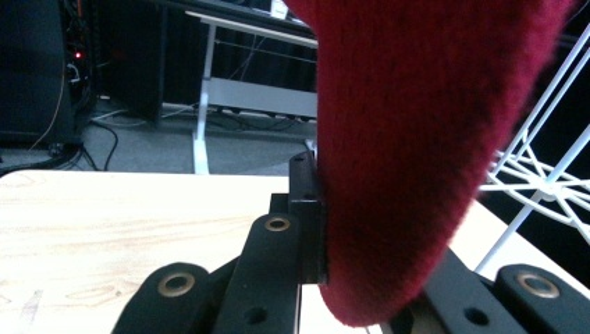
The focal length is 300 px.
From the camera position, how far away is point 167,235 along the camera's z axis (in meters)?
0.352

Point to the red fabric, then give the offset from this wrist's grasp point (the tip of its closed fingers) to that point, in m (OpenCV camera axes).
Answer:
(425,139), offset (0.012, -0.006, -0.062)

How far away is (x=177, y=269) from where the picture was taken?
62 mm

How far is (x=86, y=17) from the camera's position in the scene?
1486 mm

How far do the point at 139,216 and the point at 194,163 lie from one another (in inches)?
45.70

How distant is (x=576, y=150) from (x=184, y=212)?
1.295ft

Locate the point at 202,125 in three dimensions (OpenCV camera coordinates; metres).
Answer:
(-0.491, -0.219, 1.599)

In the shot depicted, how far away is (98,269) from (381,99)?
1.105 ft

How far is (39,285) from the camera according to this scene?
26.7 cm

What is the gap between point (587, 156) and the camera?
1047mm

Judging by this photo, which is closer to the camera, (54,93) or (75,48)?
(54,93)

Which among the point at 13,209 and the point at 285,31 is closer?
the point at 13,209

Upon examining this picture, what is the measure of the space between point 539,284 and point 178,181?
1.445ft

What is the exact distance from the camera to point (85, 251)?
30.8 centimetres

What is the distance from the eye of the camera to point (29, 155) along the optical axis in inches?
48.30

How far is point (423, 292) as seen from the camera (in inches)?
2.27

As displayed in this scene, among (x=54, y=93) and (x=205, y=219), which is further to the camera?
(x=54, y=93)

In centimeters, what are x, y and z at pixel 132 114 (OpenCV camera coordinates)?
(-94.1, -30.5, 174.3)
